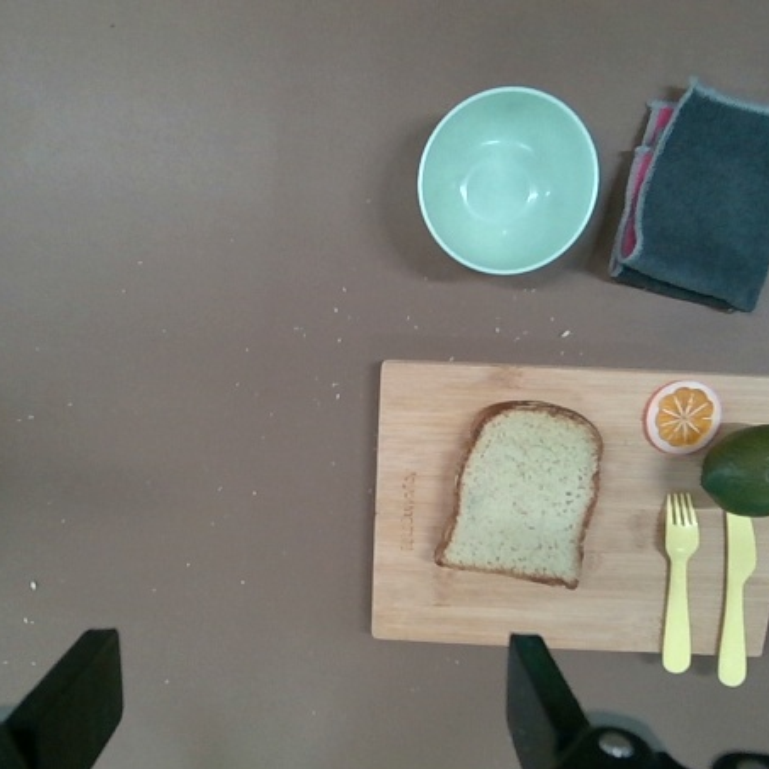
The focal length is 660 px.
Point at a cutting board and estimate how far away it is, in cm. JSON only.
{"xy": [425, 601], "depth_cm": 55.1}
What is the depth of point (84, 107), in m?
0.49
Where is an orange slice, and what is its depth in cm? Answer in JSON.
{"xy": [683, 420], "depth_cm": 50.1}
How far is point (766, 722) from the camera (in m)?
0.57
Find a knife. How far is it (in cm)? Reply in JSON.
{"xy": [739, 527], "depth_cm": 51.8}
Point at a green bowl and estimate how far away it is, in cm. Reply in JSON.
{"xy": [508, 162], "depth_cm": 46.9}
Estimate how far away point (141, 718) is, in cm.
60.5
